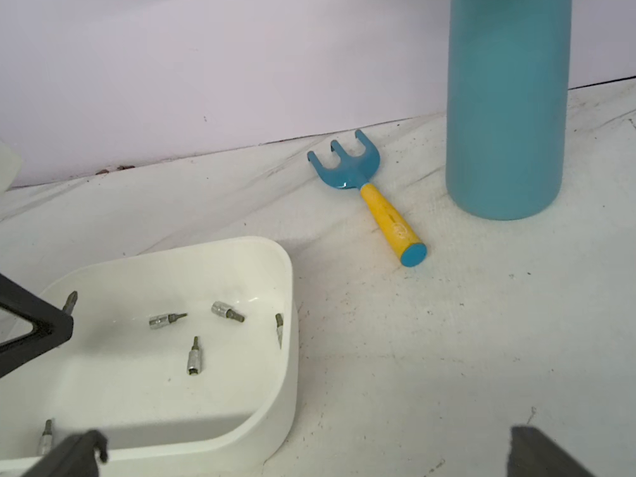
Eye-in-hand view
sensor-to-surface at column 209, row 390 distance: 345 mm.
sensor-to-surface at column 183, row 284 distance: 393 mm.
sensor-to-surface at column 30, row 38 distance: 515 mm.
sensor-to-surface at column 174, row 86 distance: 541 mm.
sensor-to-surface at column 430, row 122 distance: 531 mm.
